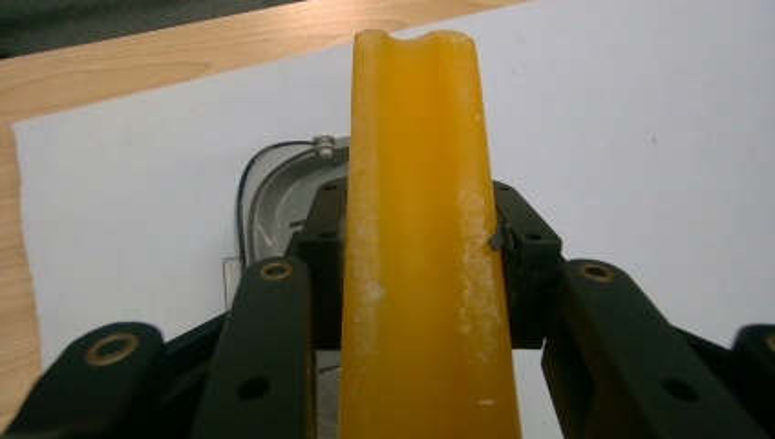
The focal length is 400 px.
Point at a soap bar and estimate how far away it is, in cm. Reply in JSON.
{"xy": [426, 388], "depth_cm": 7.0}
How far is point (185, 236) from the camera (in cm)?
20.3
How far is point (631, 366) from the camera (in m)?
0.055
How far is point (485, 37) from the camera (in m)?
0.272
